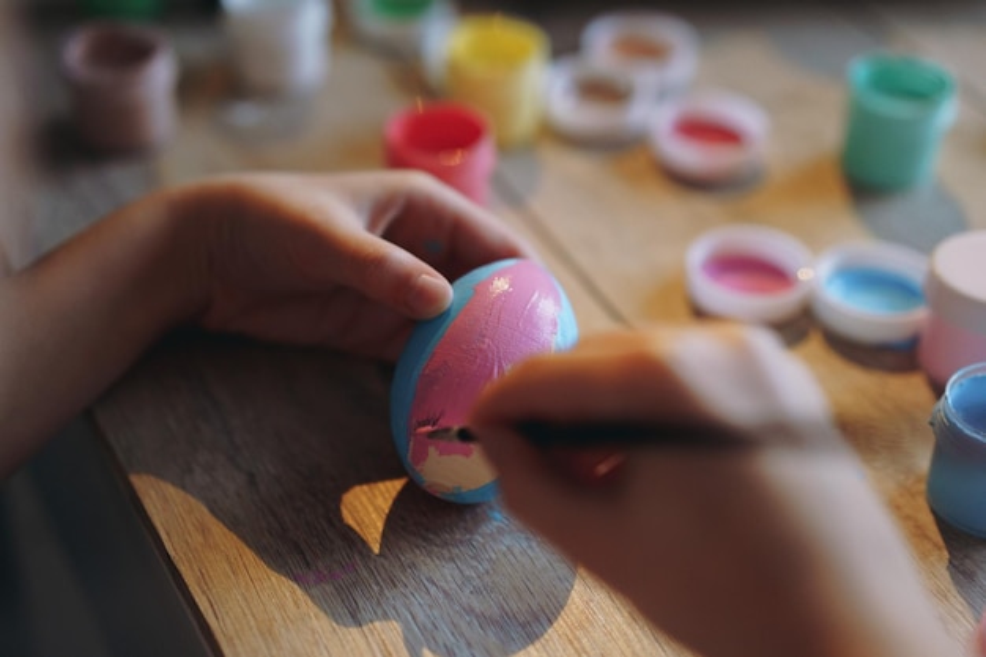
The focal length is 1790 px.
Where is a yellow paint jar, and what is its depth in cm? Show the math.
Position in the image: (500, 73)
Edge pixels: (476, 16), (526, 142)
Apparent span = √((526 - 476)² + (142 - 16)²) = 136 px
Real span ≈ 4.3 cm
Distance = focal length × real span / apparent span = 1790 × 4.3 / 136 = 56.6 cm
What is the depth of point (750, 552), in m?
0.352
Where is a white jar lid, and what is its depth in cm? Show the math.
Position in the image: (748, 273)
Edge pixels: (685, 265), (810, 282)
Apparent span = √((810 - 685)² + (282 - 265)²) = 126 px
Real span ≈ 3.6 cm
Distance = focal length × real span / apparent span = 1790 × 3.6 / 126 = 51.1 cm
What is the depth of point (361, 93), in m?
0.595
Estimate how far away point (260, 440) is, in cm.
45.8
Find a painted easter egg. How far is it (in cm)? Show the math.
Position in the image: (467, 366)
Edge pixels: (413, 476), (530, 262)
Apparent span = √((530 - 413)² + (476 - 262)²) = 244 px
Real span ≈ 5.8 cm
Distance = focal length × real span / apparent span = 1790 × 5.8 / 244 = 42.5 cm
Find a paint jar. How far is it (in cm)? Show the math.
Position in the image: (895, 120)
Edge pixels: (878, 188), (912, 57)
Apparent span = √((912 - 878)² + (188 - 57)²) = 135 px
Real span ≈ 4.1 cm
Distance = focal length × real span / apparent span = 1790 × 4.1 / 135 = 54.4 cm
